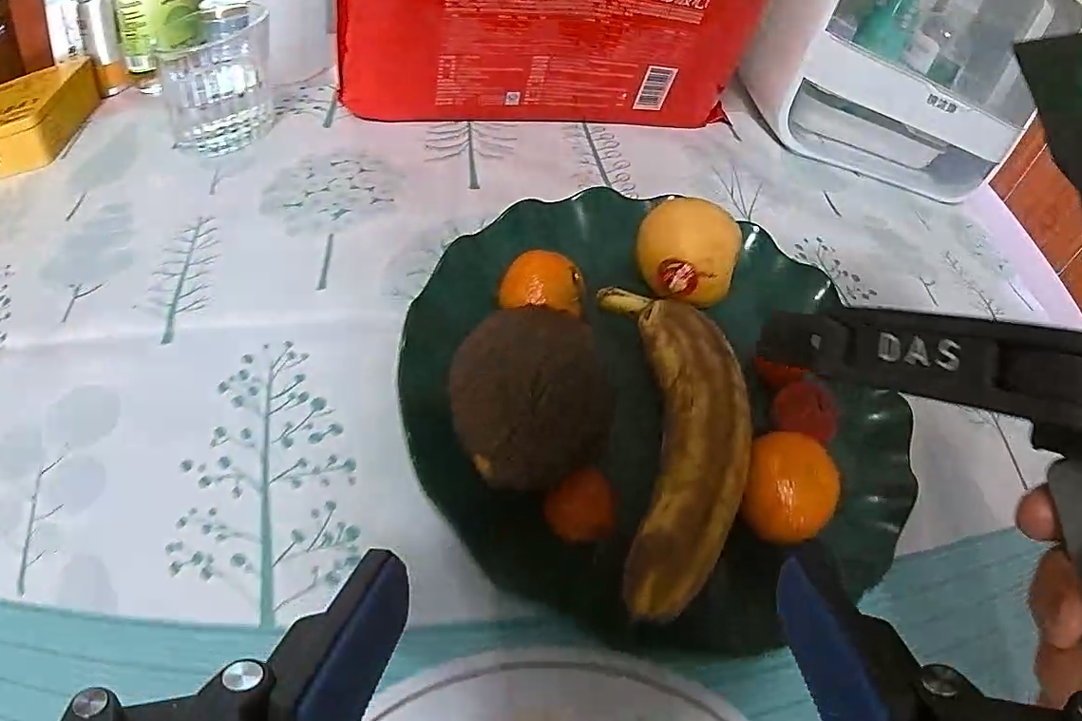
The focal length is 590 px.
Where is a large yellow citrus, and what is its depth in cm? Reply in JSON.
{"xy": [685, 251], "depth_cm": 26.7}
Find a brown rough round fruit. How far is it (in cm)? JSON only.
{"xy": [523, 400], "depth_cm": 19.1}
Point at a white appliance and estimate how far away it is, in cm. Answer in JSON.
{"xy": [903, 48], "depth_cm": 35.2}
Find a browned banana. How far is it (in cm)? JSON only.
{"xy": [699, 438], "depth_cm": 21.4}
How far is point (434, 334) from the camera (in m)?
0.236
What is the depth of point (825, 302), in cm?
29.9
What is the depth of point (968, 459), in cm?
29.6
